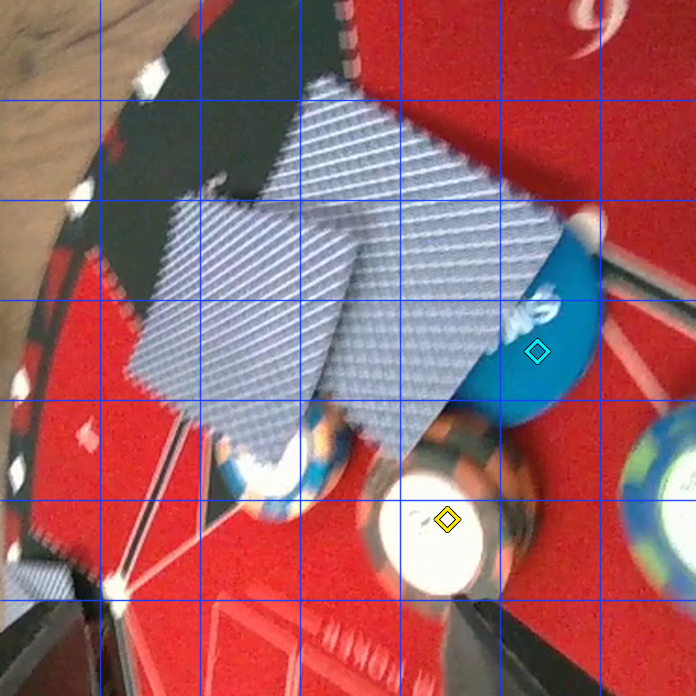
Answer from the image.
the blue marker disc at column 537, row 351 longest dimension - 3.8 centimetres
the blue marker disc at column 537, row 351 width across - 1.8 centimetres
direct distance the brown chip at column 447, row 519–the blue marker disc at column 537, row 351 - 4.1 centimetres
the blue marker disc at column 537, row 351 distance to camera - 15.0 centimetres
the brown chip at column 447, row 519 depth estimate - 16.0 centimetres
